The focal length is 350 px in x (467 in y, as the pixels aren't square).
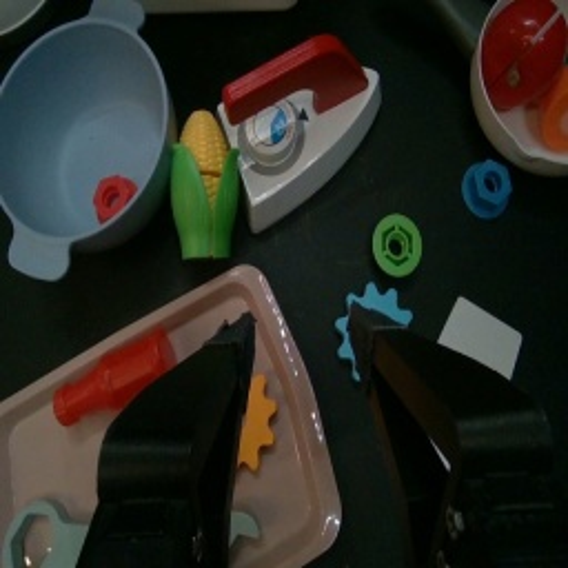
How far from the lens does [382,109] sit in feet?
0.886

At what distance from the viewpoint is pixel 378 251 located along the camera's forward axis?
23.7 centimetres

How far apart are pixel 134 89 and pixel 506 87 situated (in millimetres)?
264

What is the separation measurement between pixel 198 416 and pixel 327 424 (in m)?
0.160

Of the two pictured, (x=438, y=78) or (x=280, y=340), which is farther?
(x=438, y=78)

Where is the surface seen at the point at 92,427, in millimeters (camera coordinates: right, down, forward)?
(-128, 72, 229)

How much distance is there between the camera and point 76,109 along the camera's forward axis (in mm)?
255

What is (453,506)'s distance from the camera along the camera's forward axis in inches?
3.02

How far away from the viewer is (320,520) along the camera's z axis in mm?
209

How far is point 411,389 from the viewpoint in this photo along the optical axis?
3.69 inches

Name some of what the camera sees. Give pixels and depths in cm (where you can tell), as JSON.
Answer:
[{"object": "pink tray", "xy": [54, 467], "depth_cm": 22.5}, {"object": "blue bowl", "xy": [78, 100], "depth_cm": 25.4}, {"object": "blue ring", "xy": [489, 187]}, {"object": "green ring", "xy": [398, 238]}, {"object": "toy iron", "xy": [302, 123], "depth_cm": 23.9}]

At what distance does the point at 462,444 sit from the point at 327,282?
17.4 centimetres

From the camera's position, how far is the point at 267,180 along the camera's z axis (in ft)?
0.765

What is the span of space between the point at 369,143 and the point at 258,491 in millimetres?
201

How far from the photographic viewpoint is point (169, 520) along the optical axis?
0.224 feet

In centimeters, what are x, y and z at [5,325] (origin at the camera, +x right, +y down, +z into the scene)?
(-19.9, 2.3, 24.5)

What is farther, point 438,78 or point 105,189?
point 438,78

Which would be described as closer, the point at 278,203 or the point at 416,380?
the point at 416,380
